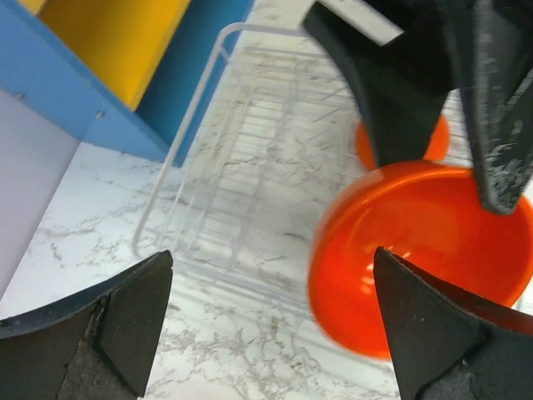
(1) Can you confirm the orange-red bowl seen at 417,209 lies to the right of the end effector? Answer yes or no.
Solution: Yes.
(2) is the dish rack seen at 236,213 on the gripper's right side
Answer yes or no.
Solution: No.
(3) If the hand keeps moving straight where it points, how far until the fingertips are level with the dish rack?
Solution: 0.224 m.
